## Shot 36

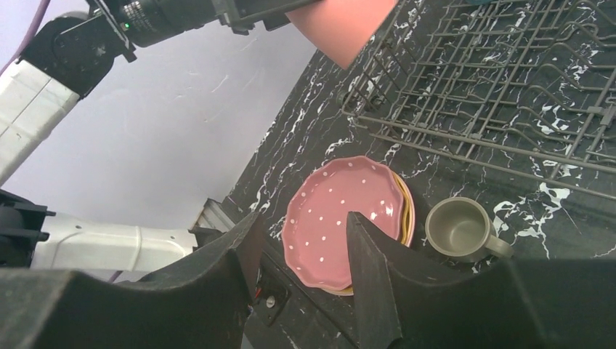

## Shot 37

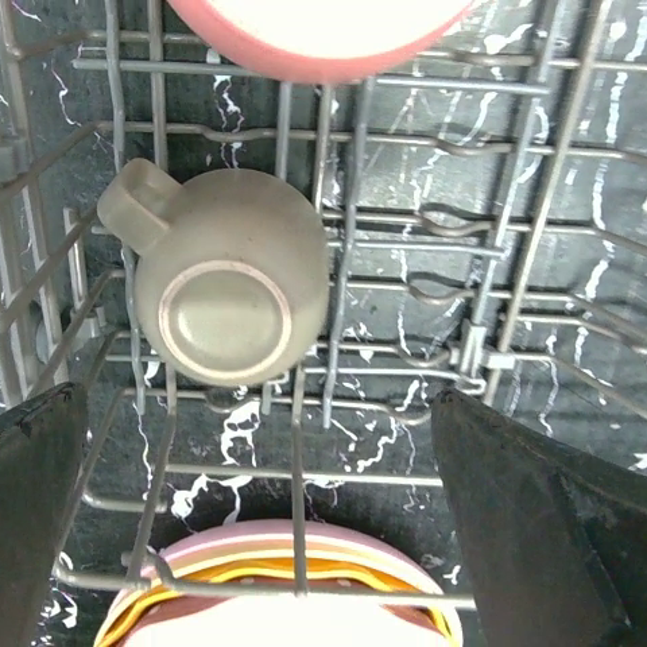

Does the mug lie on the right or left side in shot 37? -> left
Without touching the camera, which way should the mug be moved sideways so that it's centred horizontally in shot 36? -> left
